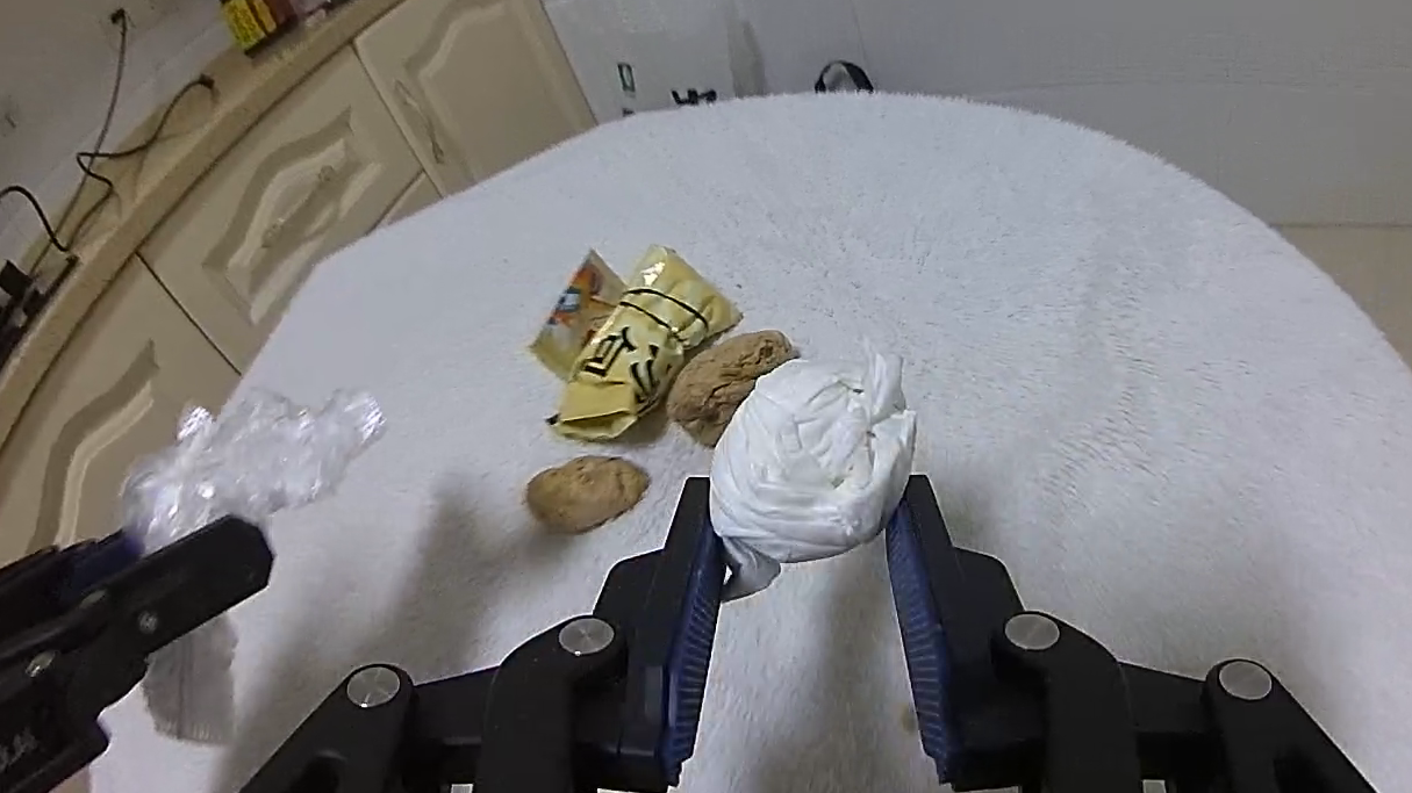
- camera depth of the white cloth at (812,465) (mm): 105
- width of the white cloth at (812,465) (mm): 32
